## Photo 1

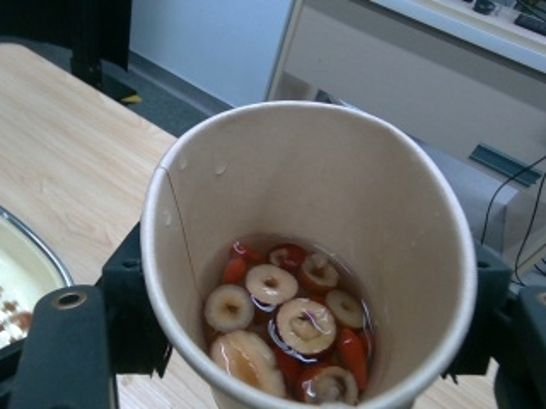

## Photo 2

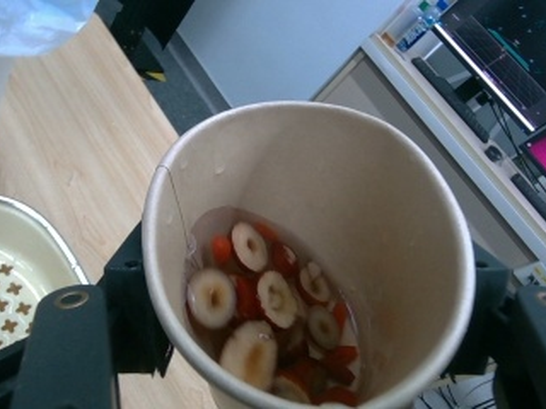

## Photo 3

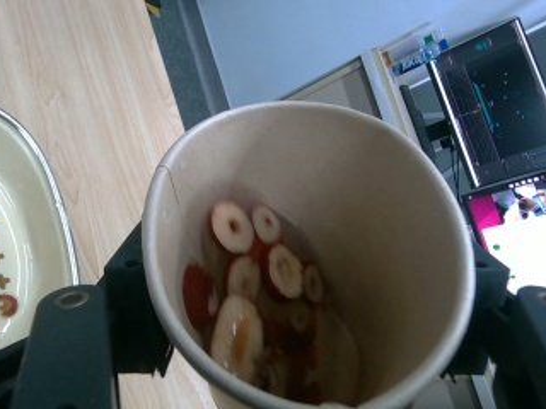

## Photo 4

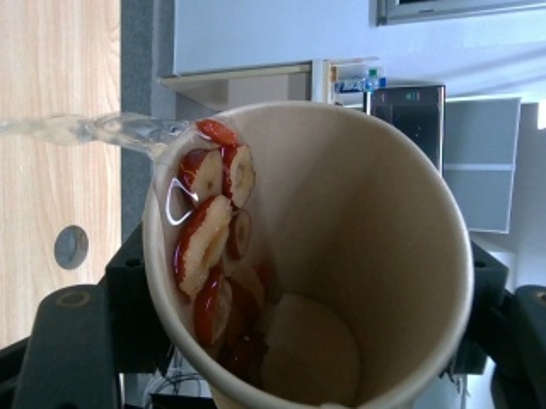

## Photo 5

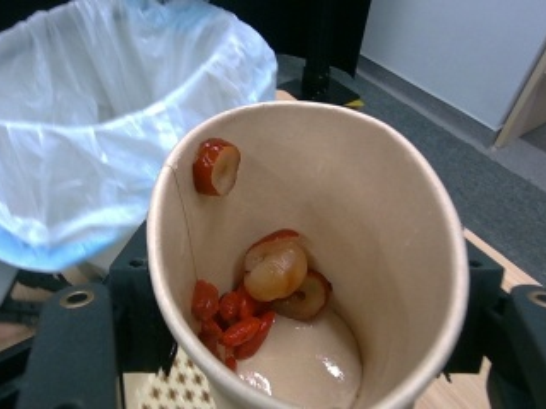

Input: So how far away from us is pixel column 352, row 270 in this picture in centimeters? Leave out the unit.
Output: 13.0
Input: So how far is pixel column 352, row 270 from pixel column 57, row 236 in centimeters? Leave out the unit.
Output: 19.2
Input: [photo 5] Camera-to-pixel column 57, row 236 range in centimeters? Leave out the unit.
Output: 22.9
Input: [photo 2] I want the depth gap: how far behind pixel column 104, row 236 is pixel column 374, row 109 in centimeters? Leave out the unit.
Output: 101.6
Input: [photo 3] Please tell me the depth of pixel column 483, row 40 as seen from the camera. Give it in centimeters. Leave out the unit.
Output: 154.8
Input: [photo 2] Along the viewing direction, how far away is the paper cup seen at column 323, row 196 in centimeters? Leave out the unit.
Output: 12.1
